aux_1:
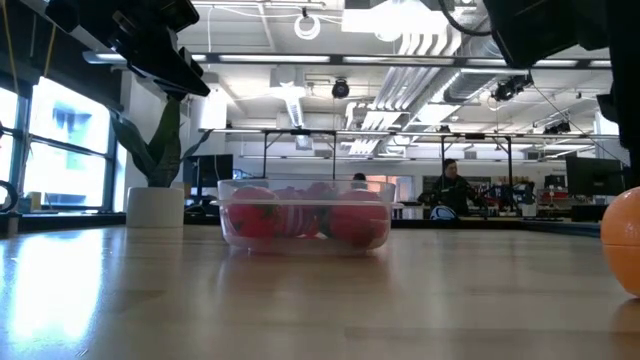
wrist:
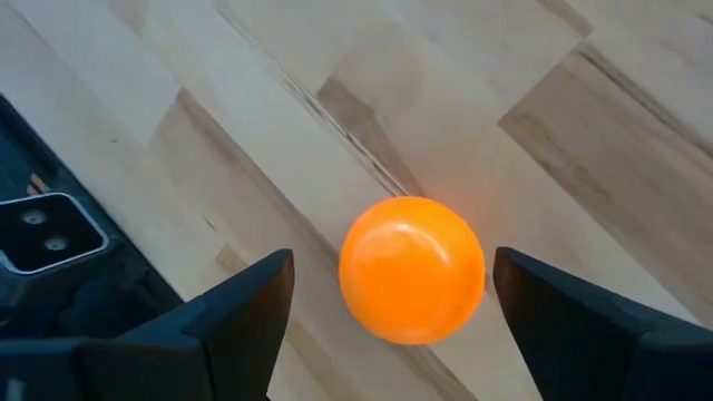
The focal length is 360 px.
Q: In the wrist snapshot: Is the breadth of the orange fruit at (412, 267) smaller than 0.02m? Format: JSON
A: {"answer": false}
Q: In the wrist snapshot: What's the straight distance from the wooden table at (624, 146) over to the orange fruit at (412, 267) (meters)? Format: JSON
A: {"answer_m": 0.096}
